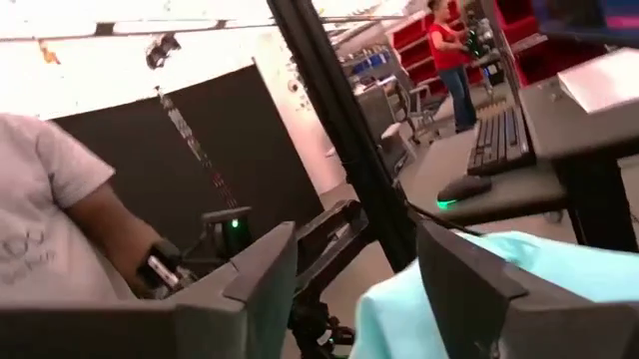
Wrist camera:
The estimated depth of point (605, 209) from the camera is 57.9 cm.
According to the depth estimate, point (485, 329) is 7.0 cm from the camera.
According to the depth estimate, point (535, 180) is 64.8 cm from the camera.
